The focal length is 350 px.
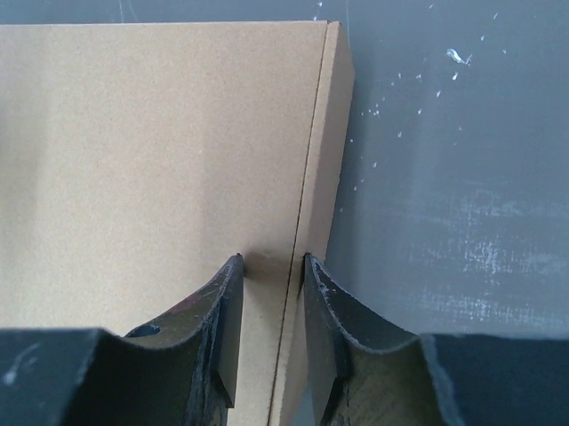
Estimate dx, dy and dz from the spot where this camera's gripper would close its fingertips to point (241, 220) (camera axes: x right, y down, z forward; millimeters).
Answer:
(-15, -18, 0)

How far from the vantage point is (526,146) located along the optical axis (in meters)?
0.173

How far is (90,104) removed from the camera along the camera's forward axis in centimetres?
17.5

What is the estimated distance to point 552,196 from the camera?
0.558 feet

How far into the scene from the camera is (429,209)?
0.187 metres

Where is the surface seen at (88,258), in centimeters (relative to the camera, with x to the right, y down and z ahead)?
(-9.9, 2.2, 17.5)

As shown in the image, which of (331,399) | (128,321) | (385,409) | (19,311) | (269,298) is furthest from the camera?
(19,311)

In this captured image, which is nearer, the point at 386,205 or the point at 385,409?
the point at 385,409

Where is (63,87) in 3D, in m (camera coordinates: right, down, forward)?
(-0.116, -0.067, 0.180)

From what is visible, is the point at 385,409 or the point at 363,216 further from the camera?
the point at 363,216

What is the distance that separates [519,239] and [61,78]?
0.251 metres

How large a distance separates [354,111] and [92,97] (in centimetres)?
13.9

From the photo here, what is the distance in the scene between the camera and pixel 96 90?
0.570 feet

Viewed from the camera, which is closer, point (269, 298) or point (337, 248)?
point (269, 298)

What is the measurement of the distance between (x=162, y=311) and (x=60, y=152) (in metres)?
0.100

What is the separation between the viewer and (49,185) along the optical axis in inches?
7.20

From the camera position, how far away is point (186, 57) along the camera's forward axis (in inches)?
6.28

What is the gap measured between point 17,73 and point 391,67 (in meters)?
0.207

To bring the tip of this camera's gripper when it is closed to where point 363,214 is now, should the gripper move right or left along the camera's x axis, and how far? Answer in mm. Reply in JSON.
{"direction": "right", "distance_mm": 48}

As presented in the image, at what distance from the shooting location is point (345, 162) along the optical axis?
0.655 feet

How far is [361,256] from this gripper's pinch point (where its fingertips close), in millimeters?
68

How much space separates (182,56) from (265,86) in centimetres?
4.5

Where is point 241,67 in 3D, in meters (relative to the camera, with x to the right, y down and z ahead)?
(-0.019, -0.065, 0.152)

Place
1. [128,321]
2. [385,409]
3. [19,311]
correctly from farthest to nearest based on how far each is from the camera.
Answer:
1. [19,311]
2. [128,321]
3. [385,409]

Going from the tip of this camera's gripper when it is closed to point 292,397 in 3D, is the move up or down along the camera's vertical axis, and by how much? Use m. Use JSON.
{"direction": "down", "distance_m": 0.065}

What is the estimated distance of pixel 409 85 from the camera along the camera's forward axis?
0.189 metres

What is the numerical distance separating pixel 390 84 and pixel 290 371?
157mm
